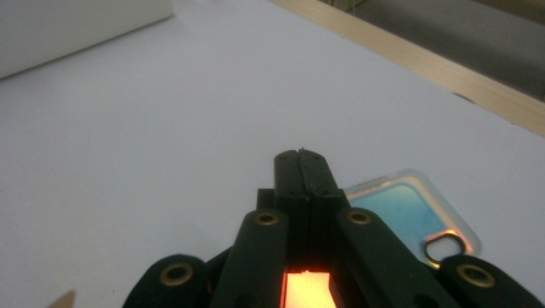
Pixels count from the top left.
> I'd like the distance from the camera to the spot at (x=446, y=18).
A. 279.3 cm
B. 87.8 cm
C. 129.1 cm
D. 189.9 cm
D.
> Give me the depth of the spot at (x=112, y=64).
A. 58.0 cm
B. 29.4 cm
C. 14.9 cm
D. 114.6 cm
B.
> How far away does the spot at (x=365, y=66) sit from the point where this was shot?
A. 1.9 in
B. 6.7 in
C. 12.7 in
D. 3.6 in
C.
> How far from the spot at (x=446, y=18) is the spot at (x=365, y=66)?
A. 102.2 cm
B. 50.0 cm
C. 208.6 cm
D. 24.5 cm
C.
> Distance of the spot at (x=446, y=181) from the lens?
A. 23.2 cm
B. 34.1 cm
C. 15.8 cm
A.
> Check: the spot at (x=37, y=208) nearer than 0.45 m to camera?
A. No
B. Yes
B.
